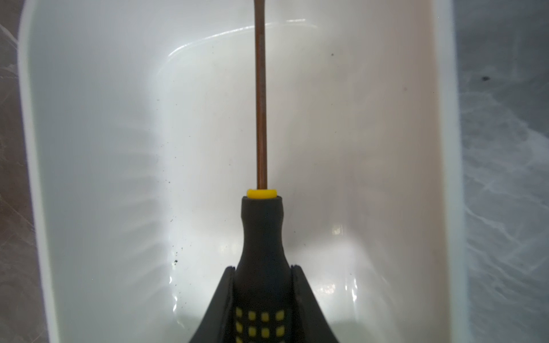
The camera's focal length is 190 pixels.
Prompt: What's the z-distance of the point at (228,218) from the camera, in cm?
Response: Roughly 13.9cm from the viewpoint.

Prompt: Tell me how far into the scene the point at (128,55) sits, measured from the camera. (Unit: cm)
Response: Maybe 12.3cm.

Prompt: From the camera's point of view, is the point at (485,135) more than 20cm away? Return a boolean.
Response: False

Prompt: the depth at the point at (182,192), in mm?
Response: The camera is 144mm from the point at (182,192).

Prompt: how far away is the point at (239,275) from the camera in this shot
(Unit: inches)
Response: The depth is 3.1in.

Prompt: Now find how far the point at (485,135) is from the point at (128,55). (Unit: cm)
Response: approx 21.8cm

